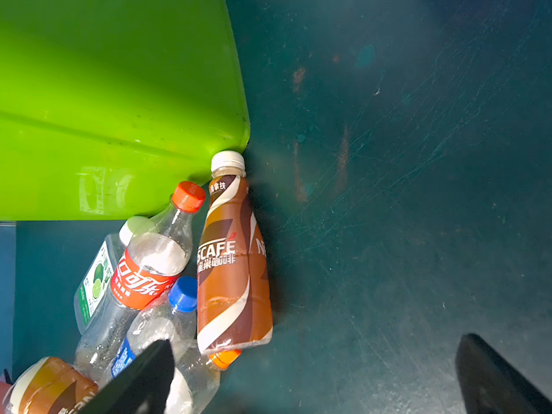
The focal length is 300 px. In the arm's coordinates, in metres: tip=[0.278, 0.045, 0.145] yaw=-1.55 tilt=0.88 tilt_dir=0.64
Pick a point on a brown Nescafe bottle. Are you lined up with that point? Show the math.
Brown Nescafe bottle: at (233, 308)
Going straight down, the gripper lands at: (417, 297)
Offset right in the image: about -0.119 m
Offset up in the image: about -0.011 m
Image right, in the arm's axes = (cos(yaw), sin(yaw)) = (cos(-1.55), sin(-1.55)) = (0.021, -1.000)
Image up, in the arm's axes = (-sin(yaw), cos(yaw)) = (1.000, 0.021)
Move = offset right * image right + offset up * image up = -0.119 * (0.021, -1.000) + (-0.011) * (1.000, 0.021) = (-0.013, 0.119) m
New position = tip + move = (0.278, 0.045) + (-0.013, 0.119) = (0.265, 0.164) m
Length of the move = sqrt((-0.013)^2 + 0.119^2) = 0.120 m
Lined up (within 0.02 m)? 0.120 >= 0.02, so no
